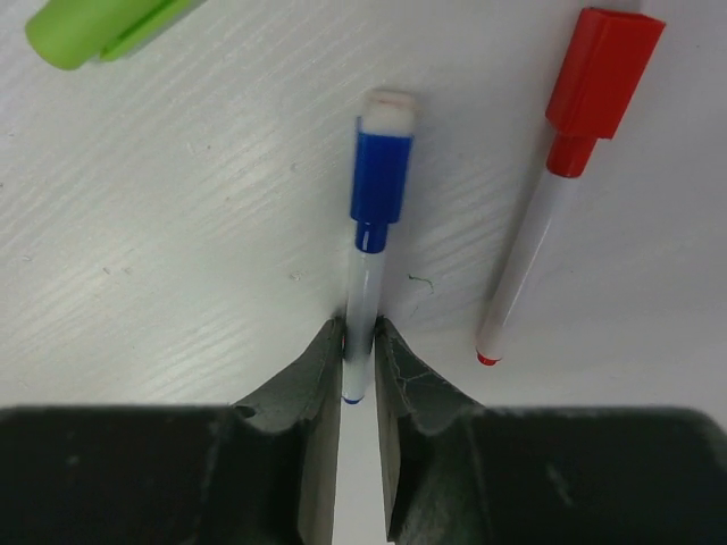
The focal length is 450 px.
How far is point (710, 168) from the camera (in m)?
0.11
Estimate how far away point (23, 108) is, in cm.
10.5
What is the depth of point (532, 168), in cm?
11.4
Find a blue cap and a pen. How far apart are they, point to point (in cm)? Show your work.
Blue cap: pixel (382, 156), depth ≈ 10.4 cm
Pen: pixel (384, 125), depth ≈ 10.0 cm
Offset across the image ≈ 0.6 cm
Depth offset = 10.4 − 10.0 = 0.4 cm
Straight-line distance = √(offset across the image² + depth offset²) = √(0.6² + 0.4²) = 0.7 cm
